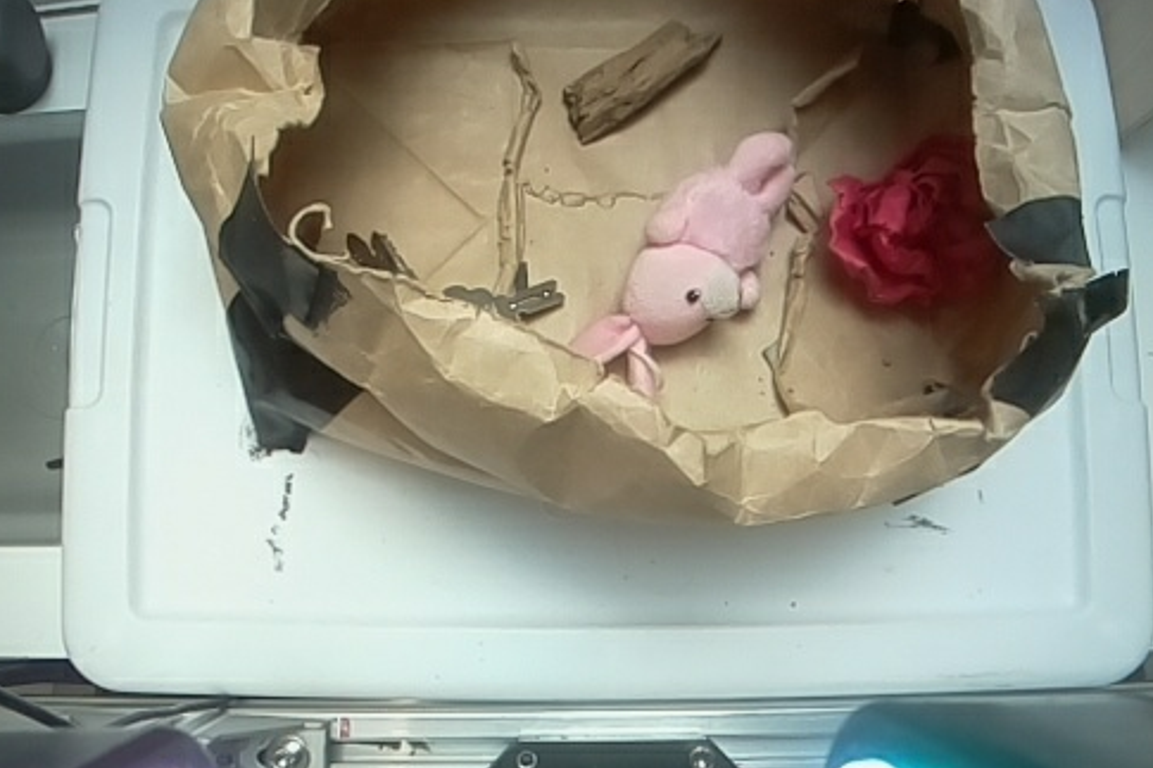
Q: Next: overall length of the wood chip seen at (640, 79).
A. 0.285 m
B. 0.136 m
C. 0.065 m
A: C
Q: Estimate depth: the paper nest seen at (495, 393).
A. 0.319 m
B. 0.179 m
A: B
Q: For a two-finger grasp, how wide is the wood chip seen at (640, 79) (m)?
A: 0.023 m
